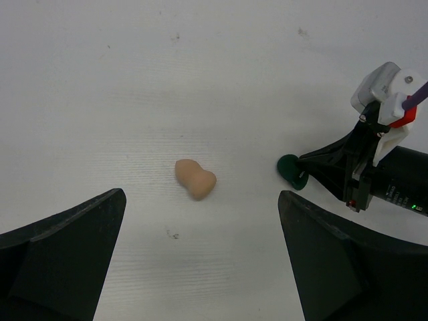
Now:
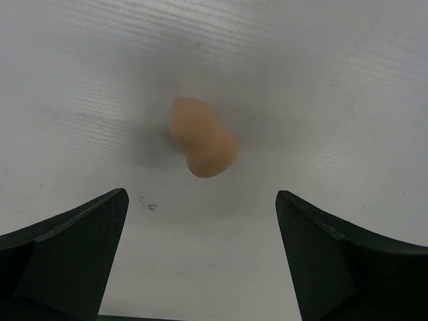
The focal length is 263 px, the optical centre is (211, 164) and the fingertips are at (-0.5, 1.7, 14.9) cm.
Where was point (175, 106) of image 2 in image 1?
[176, 163]
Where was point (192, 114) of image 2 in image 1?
[185, 163]
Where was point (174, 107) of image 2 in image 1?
[176, 164]
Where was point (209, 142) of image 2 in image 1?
[197, 174]
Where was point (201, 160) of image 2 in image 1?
[196, 186]
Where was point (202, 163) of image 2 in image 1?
[196, 188]
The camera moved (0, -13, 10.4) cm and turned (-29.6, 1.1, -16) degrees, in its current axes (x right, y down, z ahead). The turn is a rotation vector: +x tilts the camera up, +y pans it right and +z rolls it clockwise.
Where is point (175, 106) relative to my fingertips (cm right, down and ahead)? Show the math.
In image 1: (176, 163)
Lens distortion: small
Corrected for the turn = (176, 163) rotated by (29.6, -1.1, 16) degrees = (188, 2)
Parallax in y = 2 − 106 = -104 px
Pixels from centre = 2 − 164 = -162 px
Depth = (focal length × move down − pixels from centre × move ahead) ÷ parallax = (263 × (-13) − (-162) × 10.4) ÷ (-104) = (-3419 − (-1684.8)) ÷ (-104) = -1734.2 ÷ (-104) = 16.7 cm
Right of the camera = (x − centre x) × depth ÷ focal length = (175 − 211) × 16.7 ÷ 263 = -2.3 cm
Down from the camera = (y − centre y) × depth ÷ focal length = (106 − 164) × 16.7 ÷ 263 = -3.7 cm
Offset = (right, down, depth) − fingertips = (-2.3, -3.7, 16.7) − (-0.5, 1.7, 14.9) = (-1.8, -5.4, 1.8) cm
Between the fingers? no
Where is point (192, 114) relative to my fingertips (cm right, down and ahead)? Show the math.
In image 1: (185, 163)
Lens distortion: small
Corrected for the turn = (185, 163) rotated by (29.6, -1.1, 16) degrees = (198, 5)
Parallax in y = 5 − 114 = -109 px
Pixels from centre = 5 − 164 = -159 px
Depth = (focal length × move down − pixels from centre × move ahead) ÷ parallax = (263 × (-13) − (-159) × 10.4) ÷ (-109) = (-3419 − (-1653.6)) ÷ (-109) = -1765.4 ÷ (-109) = 16.2 cm
Right of the camera = (x − centre x) × depth ÷ focal length = (192 − 211) × 16.2 ÷ 263 = -1.2 cm
Down from the camera = (y − centre y) × depth ÷ focal length = (114 − 164) × 16.2 ÷ 263 = -3.1 cm
Offset = (right, down, depth) − fingertips = (-1.2, -3.1, 16.2) − (-0.5, 1.7, 14.9) = (-0.7, -4.8, 1.3) cm
Between the fingers? no
